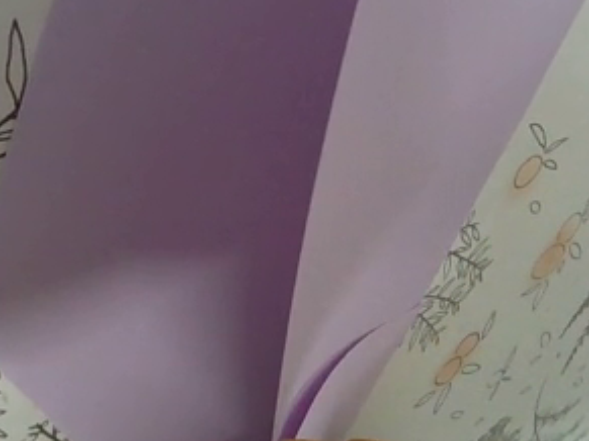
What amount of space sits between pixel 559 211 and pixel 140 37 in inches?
5.20

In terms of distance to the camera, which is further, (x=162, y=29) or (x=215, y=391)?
(x=215, y=391)

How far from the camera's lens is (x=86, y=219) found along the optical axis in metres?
0.09

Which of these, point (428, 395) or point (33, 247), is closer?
point (33, 247)

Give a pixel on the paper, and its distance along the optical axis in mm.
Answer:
(225,47), 90 mm

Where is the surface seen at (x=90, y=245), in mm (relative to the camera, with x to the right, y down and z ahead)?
(-25, 3, 96)

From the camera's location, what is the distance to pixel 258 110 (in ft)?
0.32

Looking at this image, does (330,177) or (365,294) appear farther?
(365,294)

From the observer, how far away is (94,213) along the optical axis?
93 mm

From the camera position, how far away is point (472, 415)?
23.2cm

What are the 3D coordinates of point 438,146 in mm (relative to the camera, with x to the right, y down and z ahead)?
(23, -12, 129)

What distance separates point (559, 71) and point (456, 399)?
0.10 meters

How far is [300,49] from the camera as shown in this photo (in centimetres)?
9.5

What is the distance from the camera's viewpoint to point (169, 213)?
0.10 metres

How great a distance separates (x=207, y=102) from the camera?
0.09 m

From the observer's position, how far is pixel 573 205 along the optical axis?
0.19 metres

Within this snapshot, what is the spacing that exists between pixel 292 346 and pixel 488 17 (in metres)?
0.06
